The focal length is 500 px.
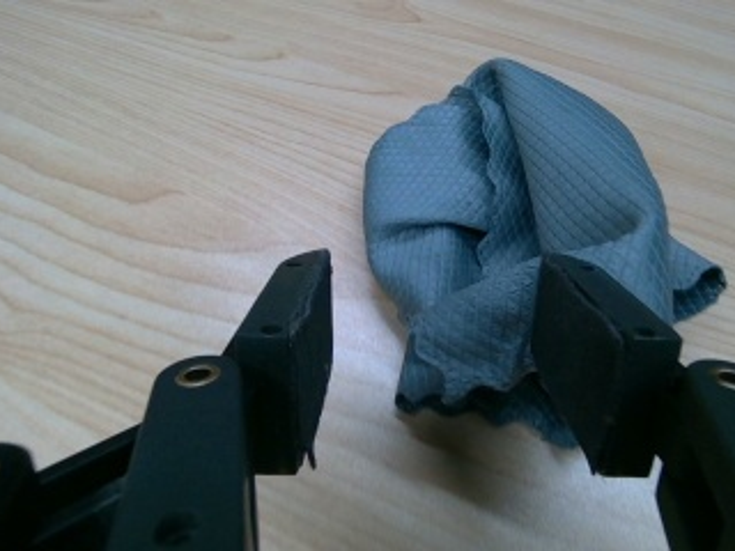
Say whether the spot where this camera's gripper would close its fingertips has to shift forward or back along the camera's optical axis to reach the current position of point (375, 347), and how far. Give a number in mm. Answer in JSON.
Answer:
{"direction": "forward", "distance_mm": 46}

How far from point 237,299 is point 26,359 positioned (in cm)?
6.6

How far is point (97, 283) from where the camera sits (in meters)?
0.175

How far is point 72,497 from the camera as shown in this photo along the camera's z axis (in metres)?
0.064

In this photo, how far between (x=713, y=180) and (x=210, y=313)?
0.201 metres

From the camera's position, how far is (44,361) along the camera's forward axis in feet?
0.521

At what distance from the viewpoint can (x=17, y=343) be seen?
0.162 m

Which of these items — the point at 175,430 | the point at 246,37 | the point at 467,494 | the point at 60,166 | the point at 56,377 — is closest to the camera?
the point at 175,430

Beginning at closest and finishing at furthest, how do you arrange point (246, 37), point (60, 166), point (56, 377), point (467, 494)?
1. point (467, 494)
2. point (56, 377)
3. point (60, 166)
4. point (246, 37)

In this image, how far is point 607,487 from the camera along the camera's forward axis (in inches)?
5.18

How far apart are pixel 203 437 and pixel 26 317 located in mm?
140

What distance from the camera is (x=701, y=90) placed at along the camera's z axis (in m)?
0.227

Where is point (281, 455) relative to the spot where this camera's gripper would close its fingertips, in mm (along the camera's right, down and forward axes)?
(-29, 21, -31)

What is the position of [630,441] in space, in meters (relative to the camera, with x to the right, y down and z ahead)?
(0.039, 0.025, 0.072)

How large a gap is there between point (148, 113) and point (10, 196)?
2.51 inches

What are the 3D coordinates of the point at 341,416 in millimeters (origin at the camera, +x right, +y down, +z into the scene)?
(-7, 41, 146)

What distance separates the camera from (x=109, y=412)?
149mm

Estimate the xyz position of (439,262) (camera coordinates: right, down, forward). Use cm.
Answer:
(2.1, -0.4, 14.5)

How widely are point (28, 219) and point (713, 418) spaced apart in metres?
0.220

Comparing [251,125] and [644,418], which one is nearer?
[644,418]

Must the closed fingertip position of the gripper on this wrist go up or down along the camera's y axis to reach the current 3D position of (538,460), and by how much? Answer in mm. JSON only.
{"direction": "down", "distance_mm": 43}

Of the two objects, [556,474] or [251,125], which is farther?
[251,125]

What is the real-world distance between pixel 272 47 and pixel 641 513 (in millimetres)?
249

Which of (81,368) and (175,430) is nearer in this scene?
(175,430)

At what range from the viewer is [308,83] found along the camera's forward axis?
0.235 meters

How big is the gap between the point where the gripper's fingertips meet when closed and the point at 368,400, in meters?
0.049

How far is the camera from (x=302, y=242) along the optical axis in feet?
0.597
